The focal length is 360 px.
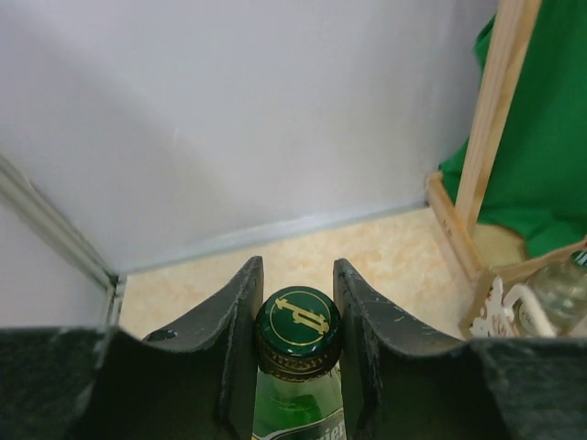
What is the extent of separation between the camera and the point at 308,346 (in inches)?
4.27

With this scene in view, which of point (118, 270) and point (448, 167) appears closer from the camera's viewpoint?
point (448, 167)

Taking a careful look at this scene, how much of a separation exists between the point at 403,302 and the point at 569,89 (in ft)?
1.158

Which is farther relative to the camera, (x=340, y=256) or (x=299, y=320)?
(x=340, y=256)

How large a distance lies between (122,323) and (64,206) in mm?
222

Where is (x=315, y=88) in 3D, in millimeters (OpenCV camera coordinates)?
(26, -193, 522)

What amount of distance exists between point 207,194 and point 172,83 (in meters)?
0.205

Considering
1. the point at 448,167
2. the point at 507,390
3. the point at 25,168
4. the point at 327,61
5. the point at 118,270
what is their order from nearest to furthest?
the point at 507,390, the point at 327,61, the point at 25,168, the point at 448,167, the point at 118,270

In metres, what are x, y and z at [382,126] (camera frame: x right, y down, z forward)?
(0.138, -0.156, 0.589)

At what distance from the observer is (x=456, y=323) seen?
0.527 metres

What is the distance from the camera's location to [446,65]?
529mm

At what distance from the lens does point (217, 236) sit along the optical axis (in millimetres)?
709

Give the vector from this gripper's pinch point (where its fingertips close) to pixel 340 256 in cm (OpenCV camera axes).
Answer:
(7.5, 4.5, 49.1)

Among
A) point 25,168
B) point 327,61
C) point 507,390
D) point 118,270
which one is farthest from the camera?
point 118,270

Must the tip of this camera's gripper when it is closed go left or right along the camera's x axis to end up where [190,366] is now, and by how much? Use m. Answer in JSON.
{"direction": "left", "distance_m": 0.017}

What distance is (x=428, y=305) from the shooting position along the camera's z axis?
553mm

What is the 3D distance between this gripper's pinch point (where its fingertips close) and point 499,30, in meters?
0.391

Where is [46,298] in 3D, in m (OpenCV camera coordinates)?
(-0.401, 0.124, 0.564)

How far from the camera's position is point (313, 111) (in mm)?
549

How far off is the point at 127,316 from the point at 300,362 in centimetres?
61.4

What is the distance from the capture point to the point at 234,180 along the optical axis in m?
0.619

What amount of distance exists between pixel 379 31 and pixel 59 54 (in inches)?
16.10

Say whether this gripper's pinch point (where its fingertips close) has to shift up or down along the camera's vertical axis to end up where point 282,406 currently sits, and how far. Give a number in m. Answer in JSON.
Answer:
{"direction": "down", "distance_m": 0.057}

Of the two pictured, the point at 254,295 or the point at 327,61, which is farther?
the point at 327,61

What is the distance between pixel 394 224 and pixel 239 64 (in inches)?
15.22

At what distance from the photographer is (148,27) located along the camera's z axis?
432mm

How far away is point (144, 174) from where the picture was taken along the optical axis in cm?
58.2
